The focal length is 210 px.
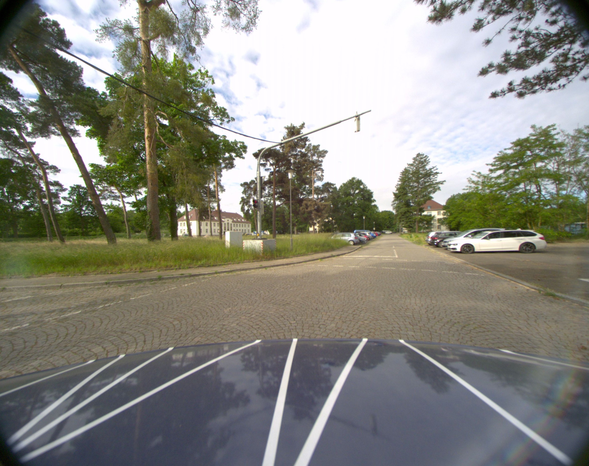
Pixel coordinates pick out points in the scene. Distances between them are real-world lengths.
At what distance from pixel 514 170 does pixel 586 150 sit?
4257 mm

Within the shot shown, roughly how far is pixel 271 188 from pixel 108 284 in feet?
79.5

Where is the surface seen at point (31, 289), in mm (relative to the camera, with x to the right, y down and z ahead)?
(-8499, 1725, 6653)

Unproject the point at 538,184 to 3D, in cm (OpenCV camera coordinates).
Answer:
(1918, -400, 1635)

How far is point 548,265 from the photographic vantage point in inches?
369

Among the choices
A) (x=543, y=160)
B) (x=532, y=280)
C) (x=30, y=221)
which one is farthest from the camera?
(x=30, y=221)

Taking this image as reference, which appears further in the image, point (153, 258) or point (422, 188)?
point (422, 188)

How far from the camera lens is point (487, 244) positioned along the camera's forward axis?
42.3 feet

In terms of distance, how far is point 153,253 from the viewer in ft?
31.1

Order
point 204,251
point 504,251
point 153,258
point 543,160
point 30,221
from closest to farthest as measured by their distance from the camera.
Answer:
point 153,258 < point 204,251 < point 504,251 < point 543,160 < point 30,221

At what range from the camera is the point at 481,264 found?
416 inches

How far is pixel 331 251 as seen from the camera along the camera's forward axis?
16.5m

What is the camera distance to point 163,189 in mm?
18589

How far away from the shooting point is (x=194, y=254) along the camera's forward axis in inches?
386

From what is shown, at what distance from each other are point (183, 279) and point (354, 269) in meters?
7.19

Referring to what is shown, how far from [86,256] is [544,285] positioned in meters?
16.8

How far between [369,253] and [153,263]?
14111mm

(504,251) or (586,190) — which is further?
(586,190)

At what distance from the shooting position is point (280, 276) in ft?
26.7

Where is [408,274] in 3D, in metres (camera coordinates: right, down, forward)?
(4.50, 1.56, 8.26)

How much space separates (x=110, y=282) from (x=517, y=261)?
18715mm

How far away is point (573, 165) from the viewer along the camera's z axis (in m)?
16.5
